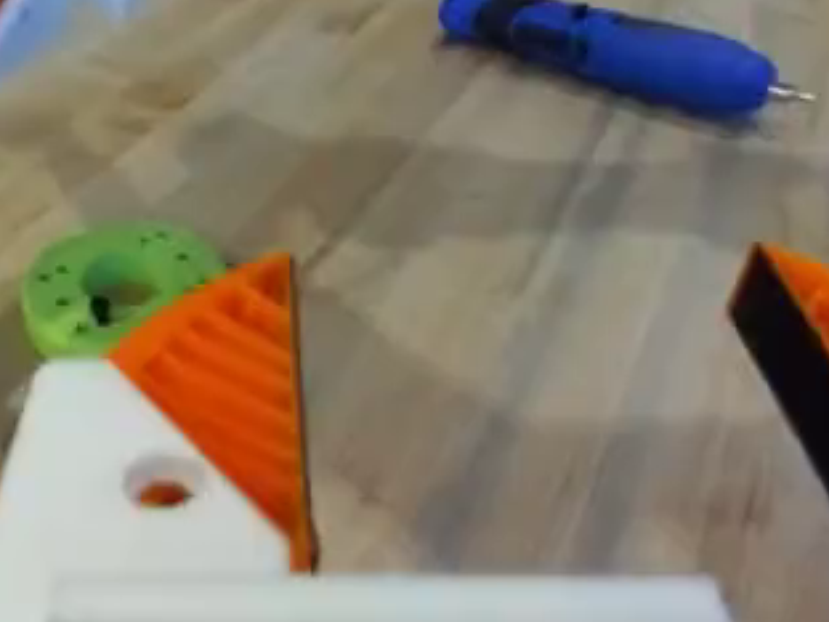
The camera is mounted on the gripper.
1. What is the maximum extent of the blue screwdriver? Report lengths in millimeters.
About 222 mm
